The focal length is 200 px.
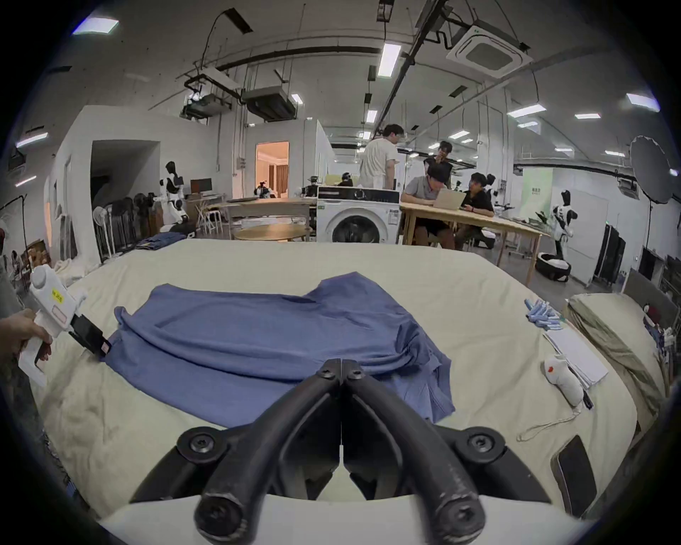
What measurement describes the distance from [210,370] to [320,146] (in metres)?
7.233

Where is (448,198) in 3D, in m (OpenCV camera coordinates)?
(0.977, -0.671, 1.587)

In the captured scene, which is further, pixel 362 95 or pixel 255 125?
pixel 362 95

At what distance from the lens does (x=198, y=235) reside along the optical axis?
3438 mm

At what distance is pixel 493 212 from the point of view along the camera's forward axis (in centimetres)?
178.8

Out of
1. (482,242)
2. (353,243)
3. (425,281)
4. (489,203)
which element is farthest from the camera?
(482,242)

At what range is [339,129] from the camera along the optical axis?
747.3cm

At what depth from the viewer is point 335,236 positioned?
146.3 cm

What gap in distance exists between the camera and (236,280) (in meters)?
0.532

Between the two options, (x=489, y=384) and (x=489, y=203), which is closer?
(x=489, y=384)

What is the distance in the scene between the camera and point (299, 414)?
7.2cm

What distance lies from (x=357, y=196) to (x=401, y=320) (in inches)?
44.01

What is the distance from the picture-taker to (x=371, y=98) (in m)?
6.347

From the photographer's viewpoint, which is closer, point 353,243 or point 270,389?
point 270,389

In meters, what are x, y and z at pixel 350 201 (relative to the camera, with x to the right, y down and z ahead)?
(0.067, -0.487, 1.327)

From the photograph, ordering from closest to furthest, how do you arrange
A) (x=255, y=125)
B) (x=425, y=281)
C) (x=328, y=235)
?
(x=425, y=281), (x=328, y=235), (x=255, y=125)

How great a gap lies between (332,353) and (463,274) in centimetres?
60.7

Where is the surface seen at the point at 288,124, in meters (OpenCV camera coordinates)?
(-1.599, -4.556, 4.995)

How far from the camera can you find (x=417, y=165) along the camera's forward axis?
730.9cm

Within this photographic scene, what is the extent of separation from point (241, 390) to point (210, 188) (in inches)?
241.30

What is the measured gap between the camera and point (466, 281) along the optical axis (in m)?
0.603

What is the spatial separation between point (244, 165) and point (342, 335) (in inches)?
272.72

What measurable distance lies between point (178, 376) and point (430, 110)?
1079.1 cm
